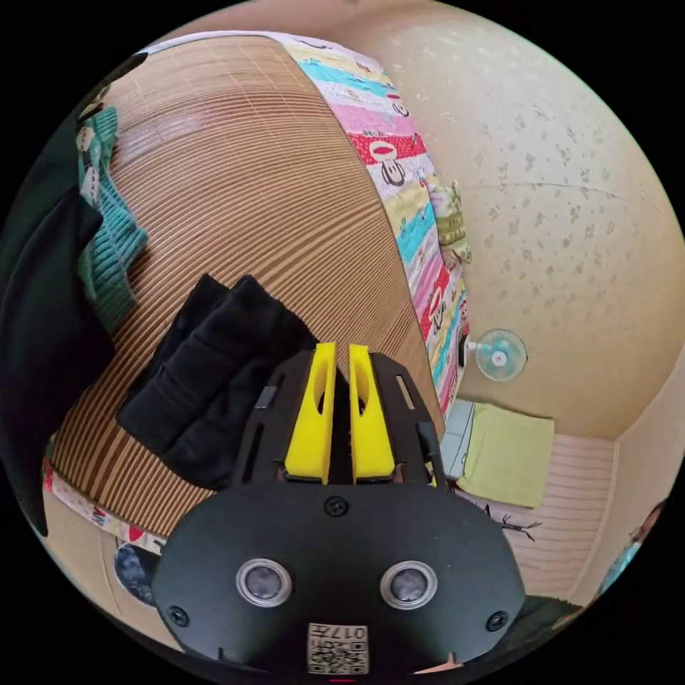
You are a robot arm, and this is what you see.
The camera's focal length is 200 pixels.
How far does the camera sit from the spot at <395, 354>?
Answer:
52.0cm
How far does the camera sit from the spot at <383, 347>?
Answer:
46.9cm
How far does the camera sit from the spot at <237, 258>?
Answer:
20.0cm
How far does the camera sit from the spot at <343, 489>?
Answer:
5.0cm
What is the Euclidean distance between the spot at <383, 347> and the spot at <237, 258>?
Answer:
35.9cm
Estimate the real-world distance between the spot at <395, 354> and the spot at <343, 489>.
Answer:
48.9cm
